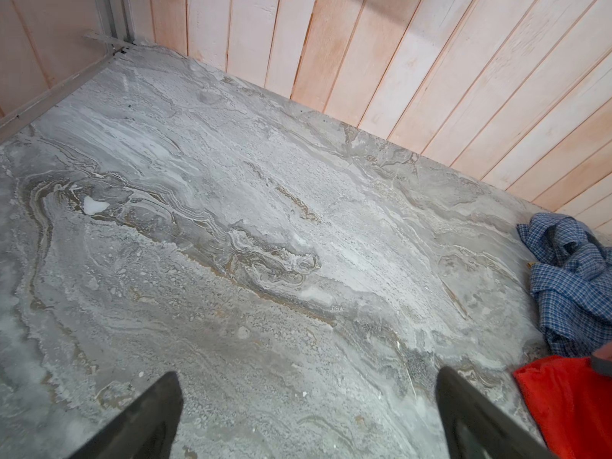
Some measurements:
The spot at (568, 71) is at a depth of 39.7 centimetres.
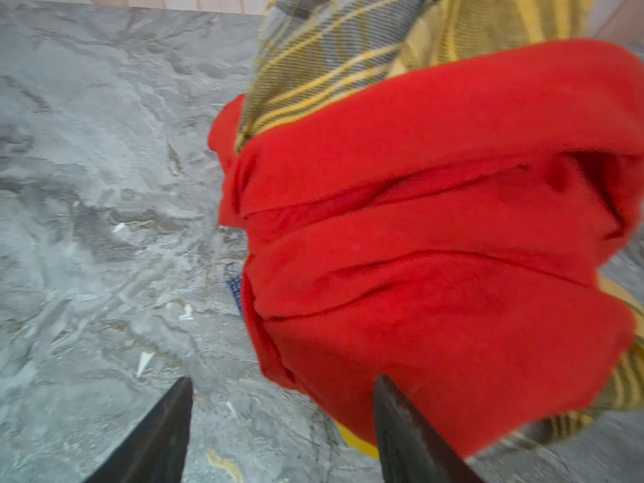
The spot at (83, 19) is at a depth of 38.0 centimetres.
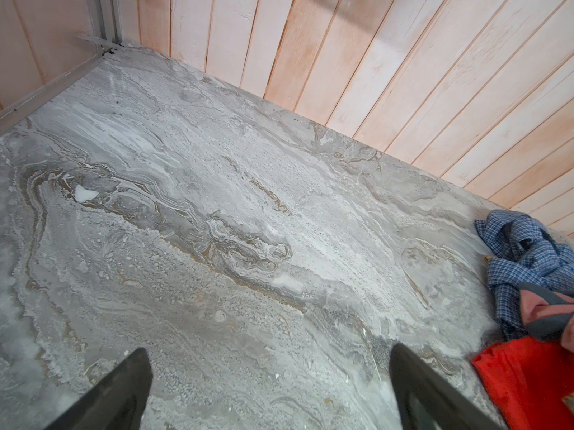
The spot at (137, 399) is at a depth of 7.8 centimetres.
